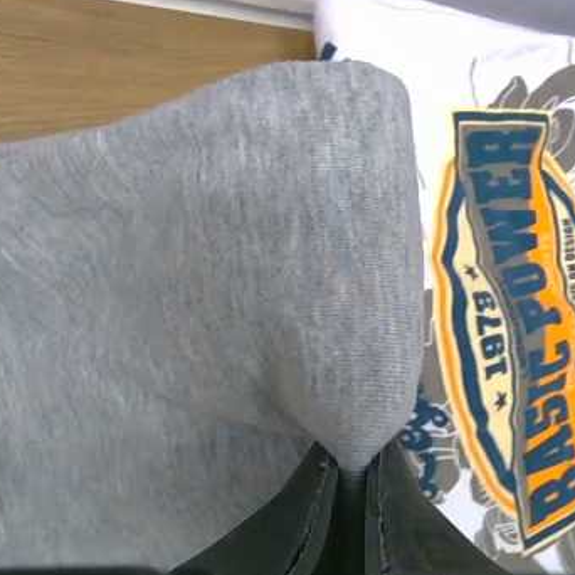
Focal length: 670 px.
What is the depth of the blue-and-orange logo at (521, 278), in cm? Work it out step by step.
Real size: about 19.0 cm
Opposite edges: (517, 112), (529, 552)
Size in the image = sqrt((529 - 517)^2 + (552 - 112)^2) = 440 px
Distance from the camera = focal length * real size / size in the image = 670 * 19.0 / 440 = 28.9 cm
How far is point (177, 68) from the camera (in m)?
0.236
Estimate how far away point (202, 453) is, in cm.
16.9
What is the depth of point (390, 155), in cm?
13.3
